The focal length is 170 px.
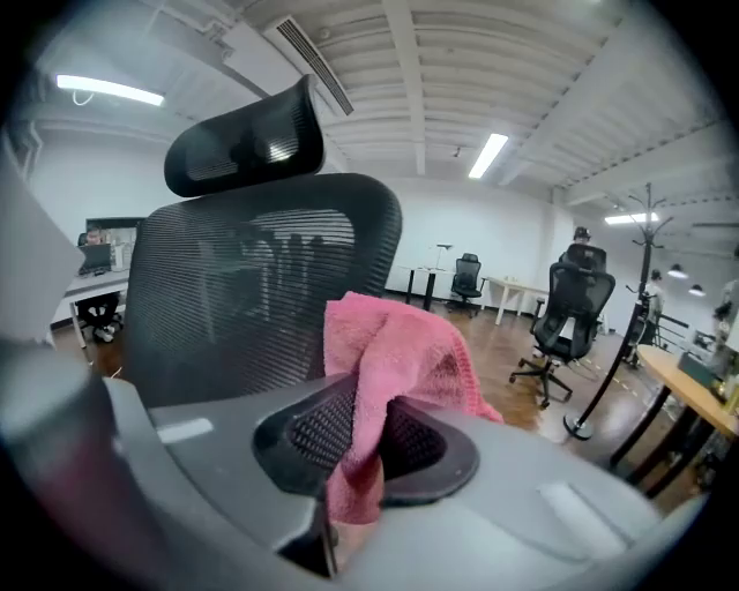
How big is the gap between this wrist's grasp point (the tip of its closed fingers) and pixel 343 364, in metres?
0.013

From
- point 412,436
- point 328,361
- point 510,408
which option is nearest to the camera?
point 412,436

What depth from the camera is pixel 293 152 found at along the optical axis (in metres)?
0.175

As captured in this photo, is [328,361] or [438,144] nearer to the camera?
[328,361]

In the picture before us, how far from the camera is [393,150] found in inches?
109.07

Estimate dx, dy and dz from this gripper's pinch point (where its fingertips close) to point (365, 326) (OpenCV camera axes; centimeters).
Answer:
(0.3, -3.0, 0.4)

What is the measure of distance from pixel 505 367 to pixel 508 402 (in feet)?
1.694

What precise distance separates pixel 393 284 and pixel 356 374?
3.600 meters

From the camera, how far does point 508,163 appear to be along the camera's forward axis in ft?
6.855

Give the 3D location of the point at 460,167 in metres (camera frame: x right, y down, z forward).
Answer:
(1.772, -2.433, 2.804)

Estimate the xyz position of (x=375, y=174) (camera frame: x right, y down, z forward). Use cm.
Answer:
(10.3, -246.8, 331.0)

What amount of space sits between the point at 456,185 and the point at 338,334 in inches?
153.51

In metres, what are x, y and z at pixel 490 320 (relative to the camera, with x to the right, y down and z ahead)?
(2.089, 0.533, 2.668)

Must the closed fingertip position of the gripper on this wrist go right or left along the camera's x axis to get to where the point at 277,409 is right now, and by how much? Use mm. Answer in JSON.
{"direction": "left", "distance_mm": 30}

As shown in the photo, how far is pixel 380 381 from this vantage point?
91 millimetres

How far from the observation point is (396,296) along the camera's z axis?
3.601 meters

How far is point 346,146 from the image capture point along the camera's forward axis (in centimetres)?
274.1

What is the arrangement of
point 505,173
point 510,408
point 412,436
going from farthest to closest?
1. point 505,173
2. point 510,408
3. point 412,436

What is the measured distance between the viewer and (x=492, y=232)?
2.902 m

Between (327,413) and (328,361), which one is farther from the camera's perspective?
(328,361)

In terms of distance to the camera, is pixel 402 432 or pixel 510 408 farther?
pixel 510 408

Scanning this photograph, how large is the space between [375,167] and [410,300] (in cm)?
292.4

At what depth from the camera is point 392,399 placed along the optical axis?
8.6cm

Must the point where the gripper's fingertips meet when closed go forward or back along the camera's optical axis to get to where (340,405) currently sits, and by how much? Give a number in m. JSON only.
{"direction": "back", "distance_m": 0.025}

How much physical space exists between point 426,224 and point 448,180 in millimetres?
1016

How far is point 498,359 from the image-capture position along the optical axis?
153.3 cm

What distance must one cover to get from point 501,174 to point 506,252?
58.63 inches
